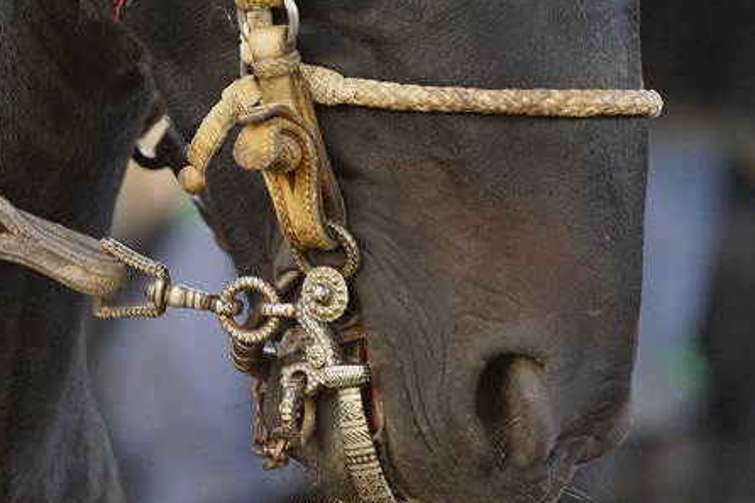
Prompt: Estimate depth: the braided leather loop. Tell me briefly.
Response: About 0.943 metres.

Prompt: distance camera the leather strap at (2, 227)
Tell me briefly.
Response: 1.064 metres.

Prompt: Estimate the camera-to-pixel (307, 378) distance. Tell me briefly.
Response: I'd estimate 0.997 metres.

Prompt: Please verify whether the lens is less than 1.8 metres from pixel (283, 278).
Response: Yes

